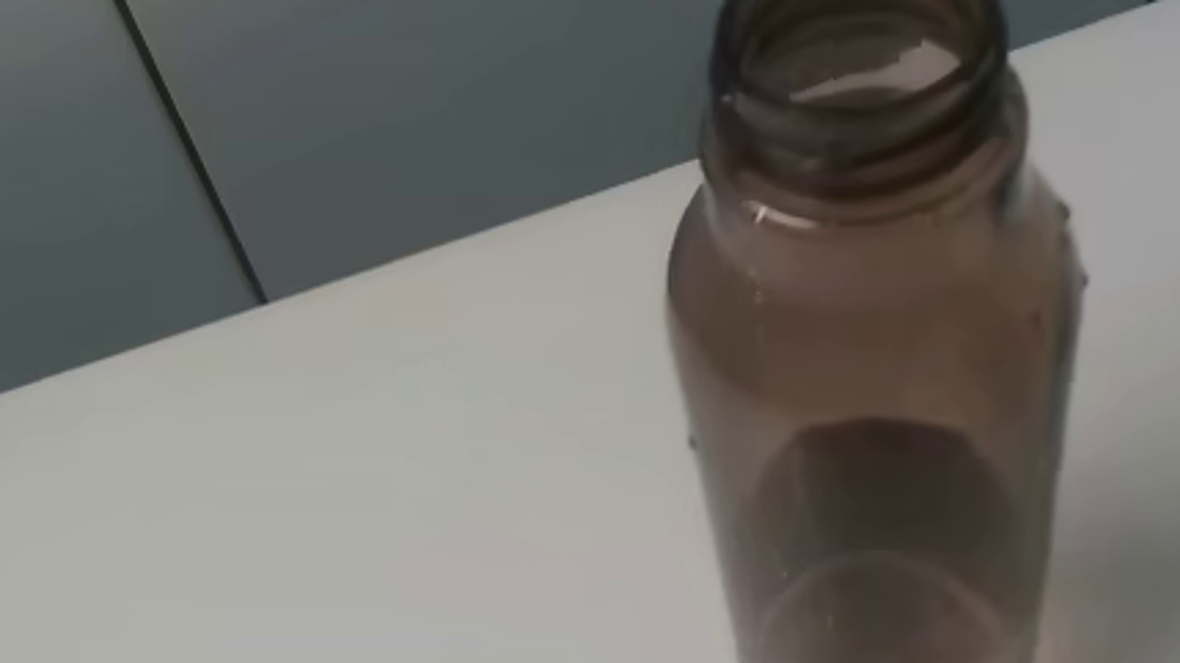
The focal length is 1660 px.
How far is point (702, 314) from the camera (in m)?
0.270
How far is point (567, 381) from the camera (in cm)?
48.0
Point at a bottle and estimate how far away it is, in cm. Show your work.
Pixel: (878, 455)
Opposite edges: (672, 354), (1068, 404)
Apparent span = √((1068 - 672)² + (404 - 354)²) = 399 px
Real span ≈ 6.6 cm
Depth = focal length · real span / apparent span = 1660 · 6.6 / 399 = 27.5 cm
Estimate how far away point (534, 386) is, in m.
0.481
